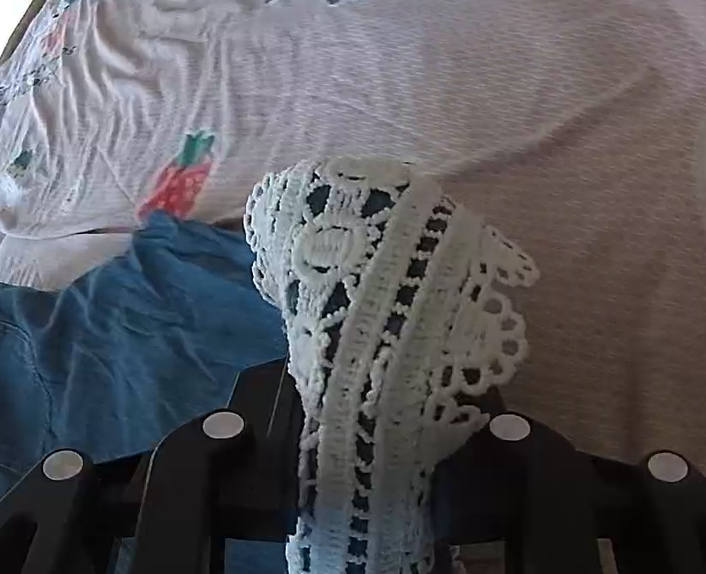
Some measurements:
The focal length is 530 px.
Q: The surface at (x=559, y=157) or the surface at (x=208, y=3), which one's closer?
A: surface at (x=559, y=157)
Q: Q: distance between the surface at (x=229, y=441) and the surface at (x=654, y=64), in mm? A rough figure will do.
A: 182
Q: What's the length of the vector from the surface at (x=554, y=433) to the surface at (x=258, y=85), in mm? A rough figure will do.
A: 265
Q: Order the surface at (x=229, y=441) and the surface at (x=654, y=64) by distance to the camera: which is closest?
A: surface at (x=229, y=441)
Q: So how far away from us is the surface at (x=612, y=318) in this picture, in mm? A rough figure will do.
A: 147
